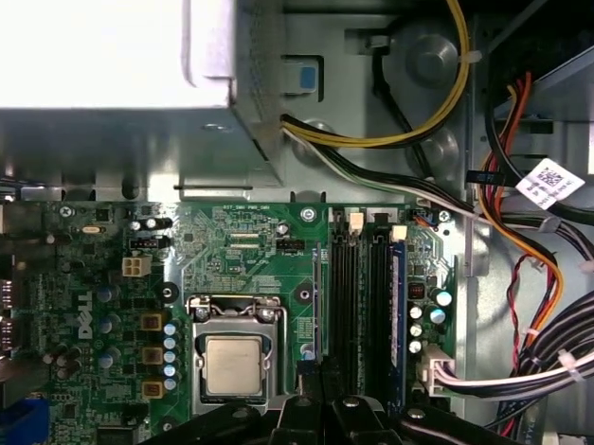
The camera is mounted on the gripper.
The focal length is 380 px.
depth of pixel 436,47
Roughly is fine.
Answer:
It's 21 cm away.
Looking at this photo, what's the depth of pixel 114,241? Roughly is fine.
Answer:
Roughly 20 cm from the viewpoint.
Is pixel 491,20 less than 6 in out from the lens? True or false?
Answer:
false
